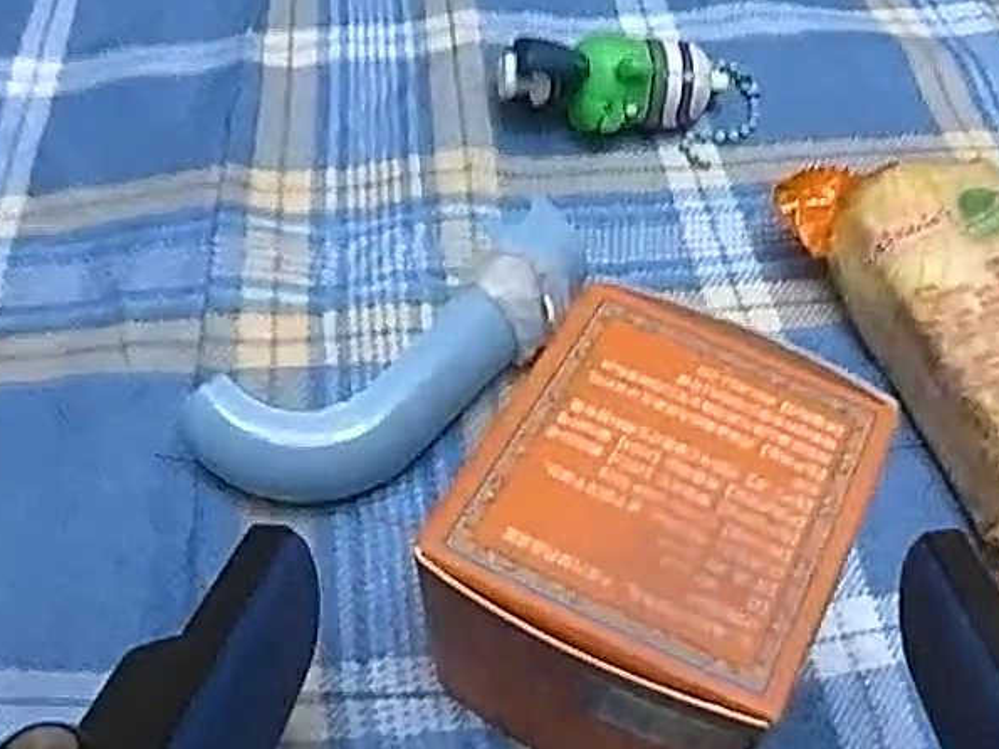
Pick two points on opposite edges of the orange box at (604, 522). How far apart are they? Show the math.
Actual span ≈ 4.3 cm
Opposite edges: (469, 460), (818, 622)
Span in the image = sqrt((818 - 469)^2 + (622 - 460)^2) = 385 px
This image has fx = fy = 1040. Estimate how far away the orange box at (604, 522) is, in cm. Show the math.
Distance from the camera = focal length * actual span / span in the image = 1040 * 4.3 / 385 = 11.6 cm
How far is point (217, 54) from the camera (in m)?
0.23
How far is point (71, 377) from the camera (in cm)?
16.9
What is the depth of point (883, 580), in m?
0.16
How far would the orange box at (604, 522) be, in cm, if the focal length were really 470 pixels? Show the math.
Distance from the camera = focal length * actual span / span in the image = 470 * 4.3 / 385 = 5.2 cm
